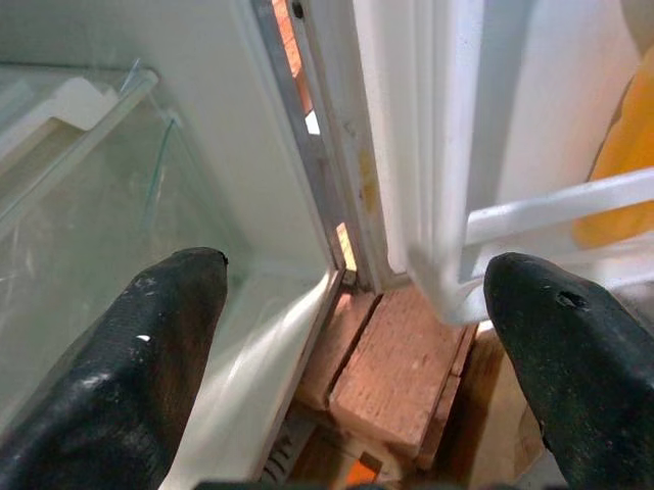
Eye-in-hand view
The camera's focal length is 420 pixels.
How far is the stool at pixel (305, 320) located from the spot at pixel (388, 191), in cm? can't see any stool
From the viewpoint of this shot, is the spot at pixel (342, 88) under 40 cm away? yep
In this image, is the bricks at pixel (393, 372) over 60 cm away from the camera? nope
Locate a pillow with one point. not in frame
